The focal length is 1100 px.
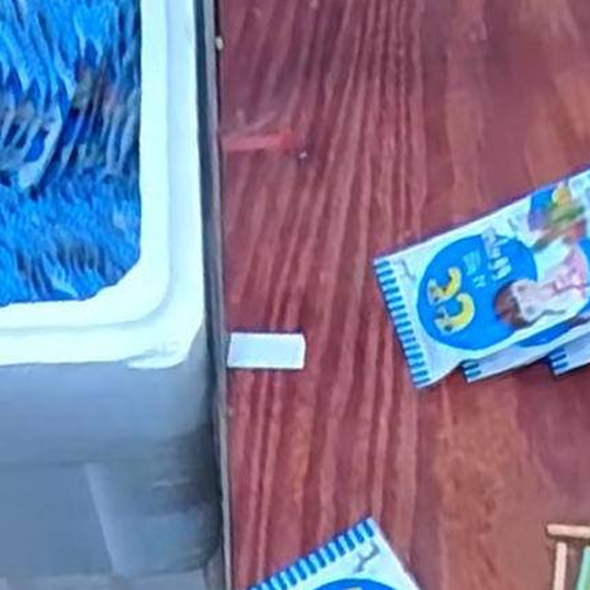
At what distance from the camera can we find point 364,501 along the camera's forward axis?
1.414 feet

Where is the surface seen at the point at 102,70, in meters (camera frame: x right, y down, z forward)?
(-0.103, -0.120, 0.598)

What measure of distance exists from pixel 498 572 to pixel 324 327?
0.130 metres

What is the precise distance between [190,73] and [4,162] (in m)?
0.158

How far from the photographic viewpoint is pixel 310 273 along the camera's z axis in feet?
1.628

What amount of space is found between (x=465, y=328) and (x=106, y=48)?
0.262 meters

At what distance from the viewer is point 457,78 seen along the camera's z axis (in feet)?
1.887

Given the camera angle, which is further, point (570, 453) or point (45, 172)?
point (45, 172)

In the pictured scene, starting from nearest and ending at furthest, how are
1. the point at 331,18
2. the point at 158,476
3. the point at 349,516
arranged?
the point at 349,516 < the point at 158,476 < the point at 331,18

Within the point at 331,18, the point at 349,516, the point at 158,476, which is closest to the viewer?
the point at 349,516

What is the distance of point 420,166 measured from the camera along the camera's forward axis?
0.536m

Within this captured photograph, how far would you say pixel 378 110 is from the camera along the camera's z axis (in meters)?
0.556

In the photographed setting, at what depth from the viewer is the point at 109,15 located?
59.7 cm

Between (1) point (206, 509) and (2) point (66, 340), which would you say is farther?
(1) point (206, 509)

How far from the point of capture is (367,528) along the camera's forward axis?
0.411 metres

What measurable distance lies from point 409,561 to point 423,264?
5.47 inches

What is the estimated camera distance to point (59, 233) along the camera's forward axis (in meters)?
0.622

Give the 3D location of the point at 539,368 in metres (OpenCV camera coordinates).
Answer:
(0.103, 0.031, 0.463)

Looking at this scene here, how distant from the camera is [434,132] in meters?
0.551

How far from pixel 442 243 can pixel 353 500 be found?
127mm

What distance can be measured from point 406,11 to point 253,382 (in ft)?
0.791

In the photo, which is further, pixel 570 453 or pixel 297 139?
pixel 297 139

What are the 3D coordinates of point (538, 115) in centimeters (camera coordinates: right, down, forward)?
(12.1, -8.9, 55.7)
